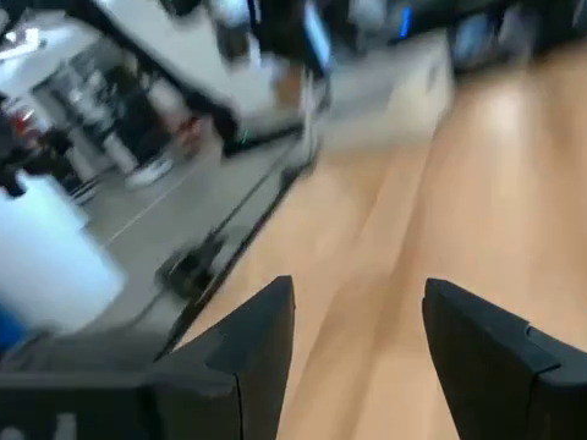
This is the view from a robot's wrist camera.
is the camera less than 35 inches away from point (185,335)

Yes

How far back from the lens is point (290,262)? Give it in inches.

15.7 inches

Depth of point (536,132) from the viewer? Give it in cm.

39.0 centimeters

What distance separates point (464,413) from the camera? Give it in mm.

80 millimeters

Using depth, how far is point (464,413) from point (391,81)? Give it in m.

0.566 meters

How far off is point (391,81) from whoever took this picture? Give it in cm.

57.7 centimeters

